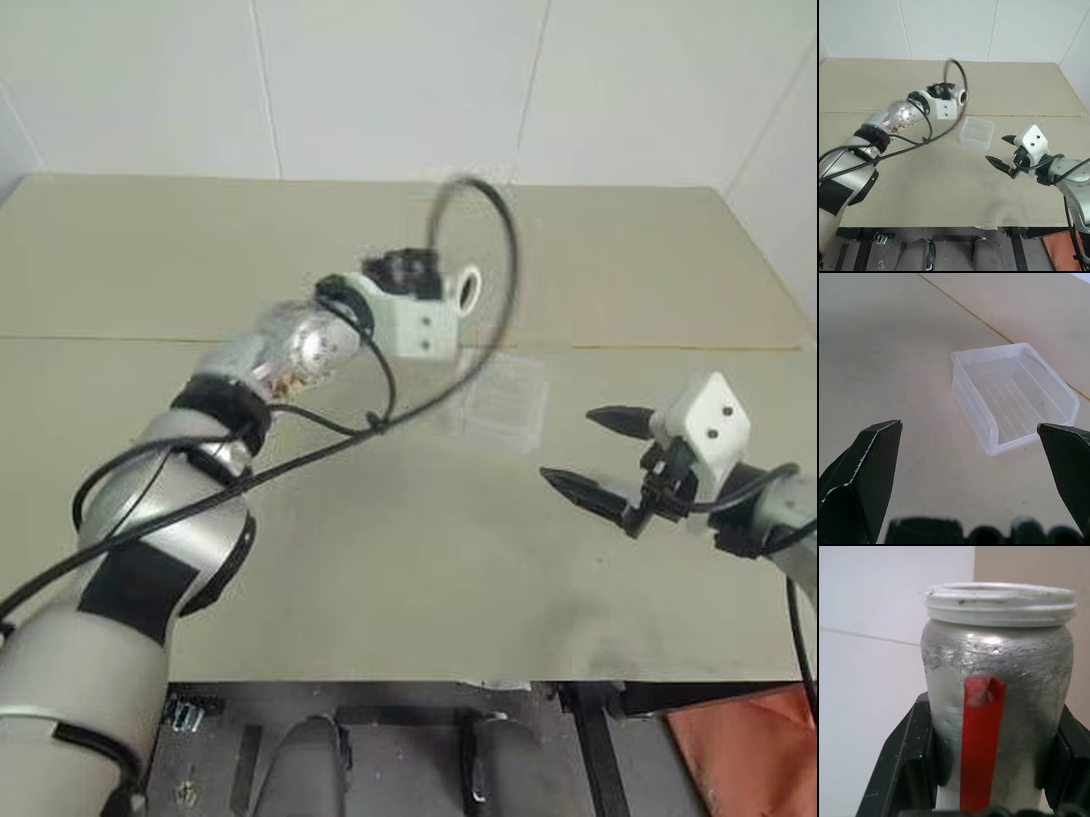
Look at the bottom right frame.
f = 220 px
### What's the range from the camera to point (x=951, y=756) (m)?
0.066 m

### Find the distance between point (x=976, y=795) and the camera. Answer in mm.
65 mm

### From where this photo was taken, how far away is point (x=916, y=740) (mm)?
62 mm

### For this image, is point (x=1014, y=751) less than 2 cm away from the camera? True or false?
false

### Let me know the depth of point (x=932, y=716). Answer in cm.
6.8 cm

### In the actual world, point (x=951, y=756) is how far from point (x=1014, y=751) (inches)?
0.7 in

